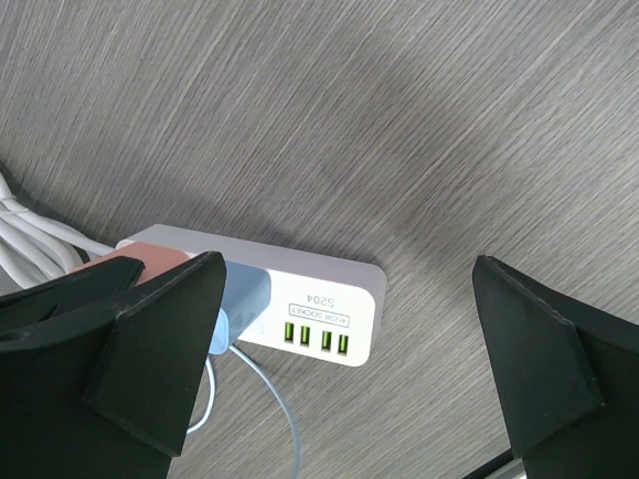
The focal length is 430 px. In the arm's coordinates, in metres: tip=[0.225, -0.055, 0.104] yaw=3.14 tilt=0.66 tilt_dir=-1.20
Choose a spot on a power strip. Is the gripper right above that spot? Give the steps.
Power strip: pixel (322, 313)
Where the gripper would land: (396, 203)
Offset right in the image: about -0.032 m
Offset up in the image: about -0.056 m
Image right, in the arm's axes = (cos(yaw), sin(yaw)) = (cos(3.14), sin(3.14)) = (-1.000, 0.002)
Image up, in the arm's axes = (-sin(yaw), cos(yaw)) = (-0.002, -1.000)
Move = offset right * image right + offset up * image up = -0.032 * (-1.000, 0.002) + (-0.056) * (-0.002, -1.000) = (0.032, 0.056) m
Goal = tip + move = (0.225, -0.055) + (0.032, 0.056) = (0.257, 0.001) m
Length of the move = sqrt(0.032^2 + 0.056^2) = 0.064 m
Lined up (within 0.02 m)? 0.064 >= 0.02, so no
